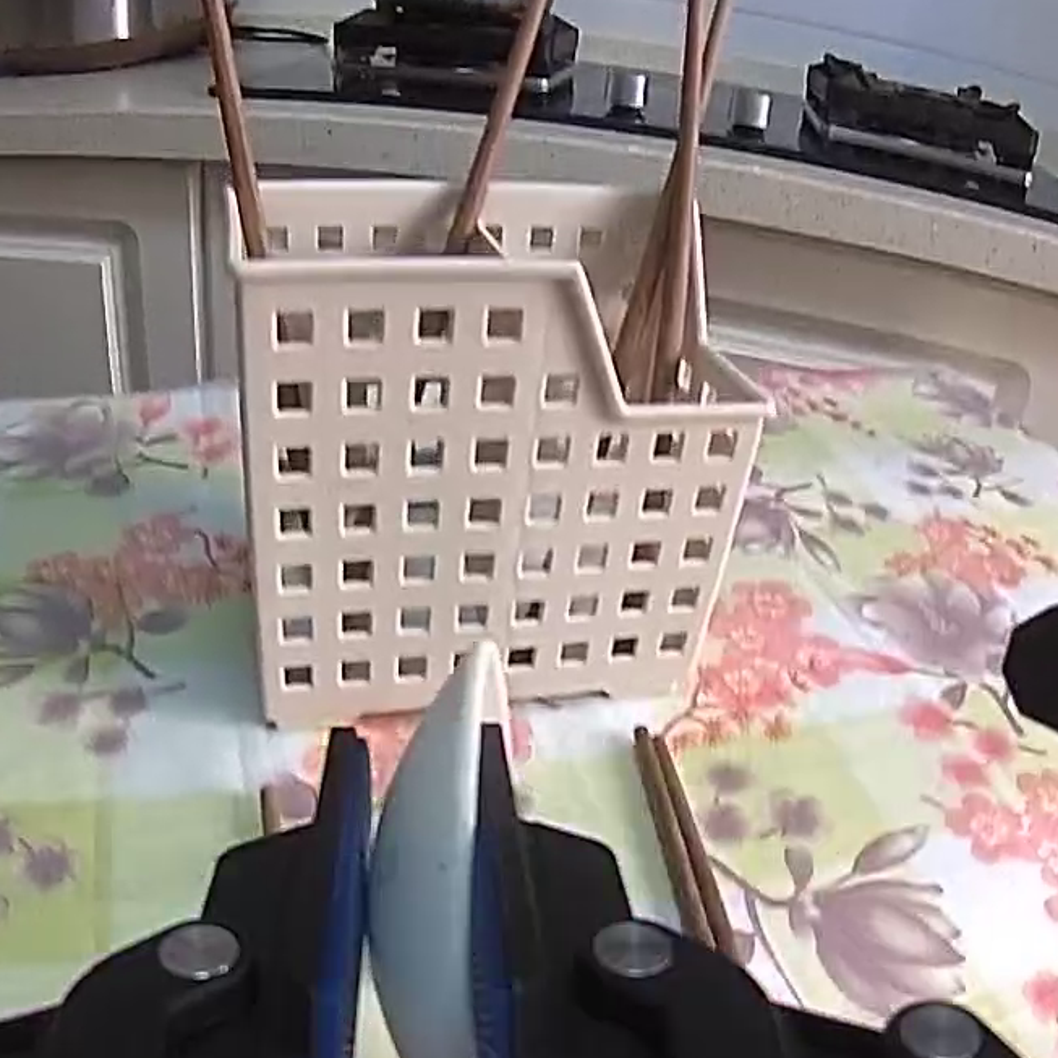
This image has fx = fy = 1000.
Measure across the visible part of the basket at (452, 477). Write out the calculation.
Actual size ≈ 15.9 cm
Opposite edges: (492, 191), (523, 697)
Size in the image = sqrt((523 - 492)^2 + (697 - 191)^2) = 507 px
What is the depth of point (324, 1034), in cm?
7.5
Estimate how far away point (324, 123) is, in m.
0.707
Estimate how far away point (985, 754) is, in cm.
30.3
